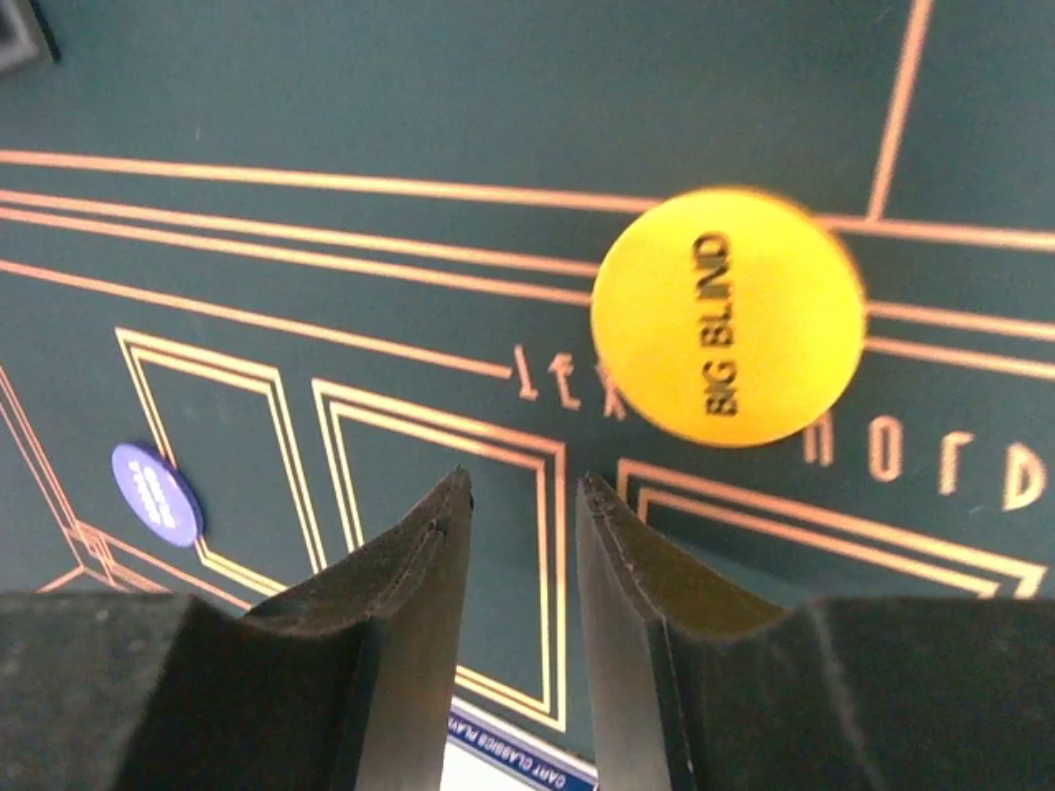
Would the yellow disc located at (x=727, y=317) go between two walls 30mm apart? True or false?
False.

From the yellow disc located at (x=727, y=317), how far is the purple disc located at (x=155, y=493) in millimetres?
239mm.

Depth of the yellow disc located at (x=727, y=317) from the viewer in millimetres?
113mm.

